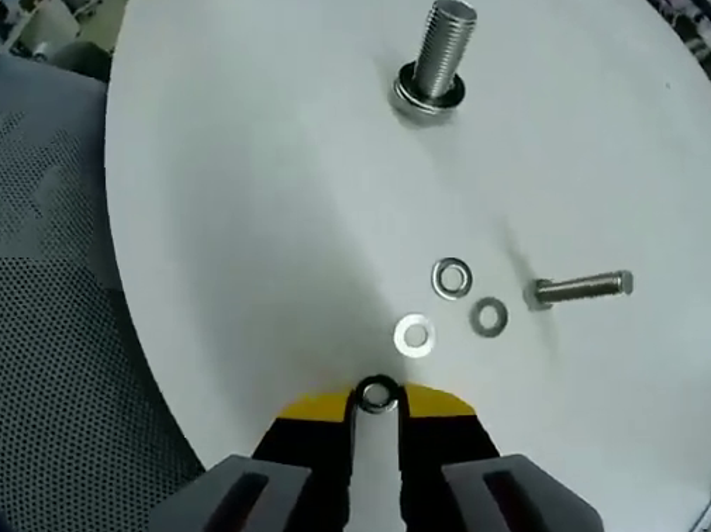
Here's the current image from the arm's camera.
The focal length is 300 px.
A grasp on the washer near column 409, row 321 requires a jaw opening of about 1.9 centimetres.
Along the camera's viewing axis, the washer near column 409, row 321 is 12.9 centimetres out.
